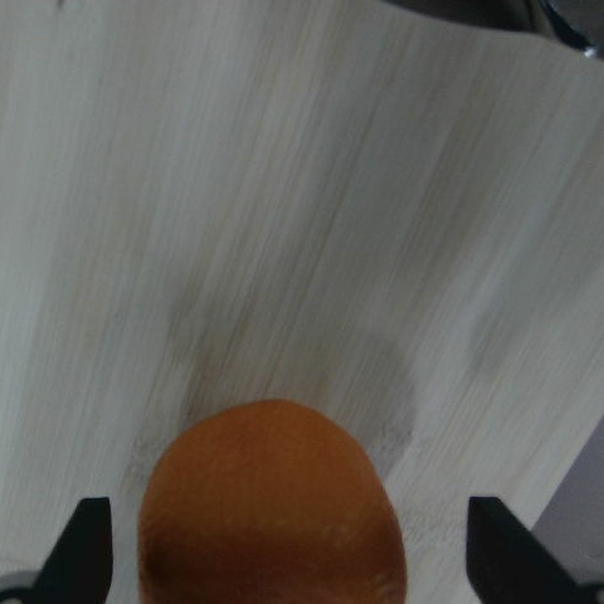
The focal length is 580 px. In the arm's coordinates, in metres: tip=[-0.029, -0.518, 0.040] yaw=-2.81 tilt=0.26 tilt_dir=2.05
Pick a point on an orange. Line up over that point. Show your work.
Orange: at (267, 508)
Going straight down, the gripper lands at: (272, 439)
Error right in the image ~ -0.006 m
Error up in the image ~ 0.019 m, after correcting for the viewing angle (in raw pixels, the point is below the landing spot)
Image right, in the arm's axes = (cos(yaw), sin(yaw)) = (cos(-2.81), sin(-2.81)) = (-0.946, -0.326)
Image up, in the arm's axes = (-sin(yaw), cos(yaw)) = (0.326, -0.946)
Move = error right * image right + error up * image up = -0.006 * (-0.946, -0.326) + 0.019 * (0.326, -0.946) = (0.012, -0.016) m
New position = tip + move = (-0.029, -0.518) + (0.012, -0.016) = (-0.017, -0.534) m
Distance to move = sqrt(0.012**2 + (-0.016)**2) = 0.02000 m
Lined up before the move (within 0.02 m)? 0.02000 >= 0.02, so no
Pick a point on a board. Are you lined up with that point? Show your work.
Board: at (147, 217)
Going straight down, the gripper lands at: (272, 439)
Error right in the image ~ -0.035 m
Error up in the image ~ 0.077 m
Image right, in the arm's axes = (cos(yaw), sin(yaw)) = (cos(-2.81), sin(-2.81)) = (-0.946, -0.326)
Image up, in the arm's axes = (-sin(yaw), cos(yaw)) = (0.326, -0.946)
Move = error right * image right + error up * image up = -0.035 * (-0.946, -0.326) + 0.077 * (0.326, -0.946) = (0.058, -0.061) m
New position = tip + move = (-0.029, -0.518) + (0.058, -0.061) = (0.029, -0.579) m
Distance to move = sqrt(0.058**2 + (-0.061)**2) = 0.084 m
Lined up (within 0.02 m)? 0.084 >= 0.02, so no
